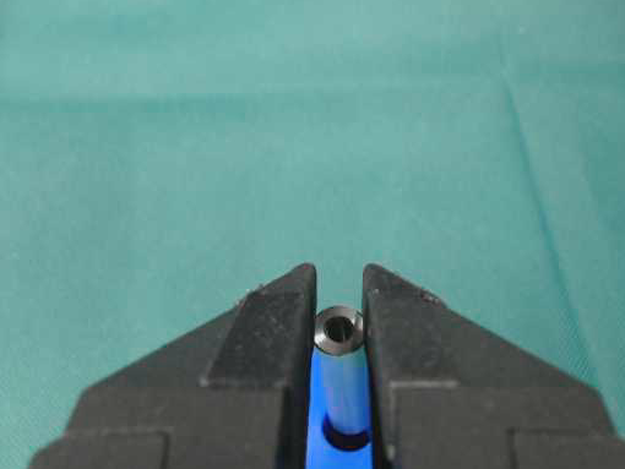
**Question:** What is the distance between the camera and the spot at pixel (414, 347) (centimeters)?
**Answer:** about 10.9 cm

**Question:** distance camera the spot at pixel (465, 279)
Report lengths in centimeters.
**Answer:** about 27.9 cm

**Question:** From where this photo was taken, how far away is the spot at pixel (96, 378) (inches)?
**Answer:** about 10.2 in

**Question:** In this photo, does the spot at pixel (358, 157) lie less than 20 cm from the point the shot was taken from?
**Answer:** no

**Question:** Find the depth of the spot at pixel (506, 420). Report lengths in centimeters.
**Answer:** about 8.7 cm

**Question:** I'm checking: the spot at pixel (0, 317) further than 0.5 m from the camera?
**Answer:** no

